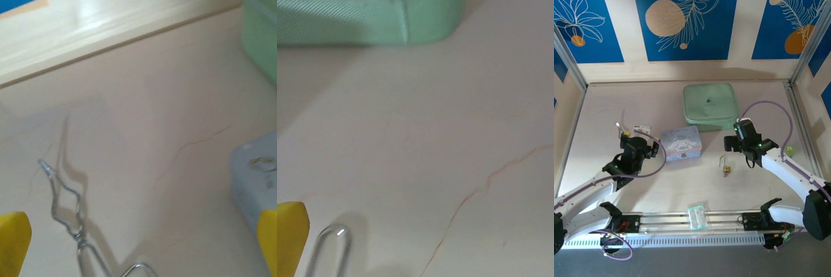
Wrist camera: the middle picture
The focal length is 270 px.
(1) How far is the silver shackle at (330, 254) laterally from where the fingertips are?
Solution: 7.8 centimeters to the left
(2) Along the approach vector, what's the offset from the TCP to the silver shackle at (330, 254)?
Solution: around 5.6 centimeters
